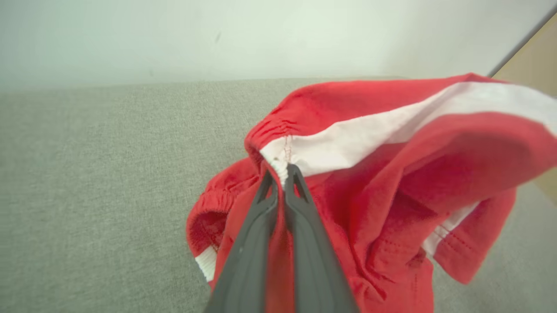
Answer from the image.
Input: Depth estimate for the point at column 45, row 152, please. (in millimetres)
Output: 162 mm
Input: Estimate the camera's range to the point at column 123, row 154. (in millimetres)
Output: 179 mm
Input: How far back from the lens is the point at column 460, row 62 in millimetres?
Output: 742 mm
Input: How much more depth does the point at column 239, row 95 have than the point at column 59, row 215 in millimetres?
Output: 142 mm
